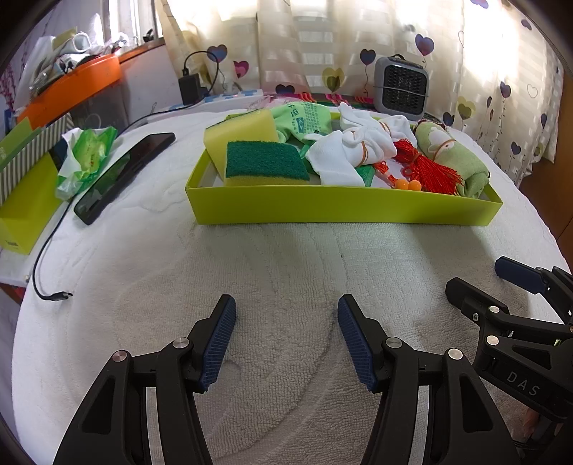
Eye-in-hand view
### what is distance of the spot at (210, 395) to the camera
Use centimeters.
9 cm from the camera.

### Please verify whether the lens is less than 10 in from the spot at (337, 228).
yep

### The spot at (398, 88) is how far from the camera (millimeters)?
Depth: 313 mm.

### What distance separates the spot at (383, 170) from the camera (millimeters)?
Approximately 179 mm.

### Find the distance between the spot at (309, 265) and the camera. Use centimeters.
The camera is 14 cm from the spot at (309, 265).

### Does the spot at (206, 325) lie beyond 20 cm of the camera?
nope

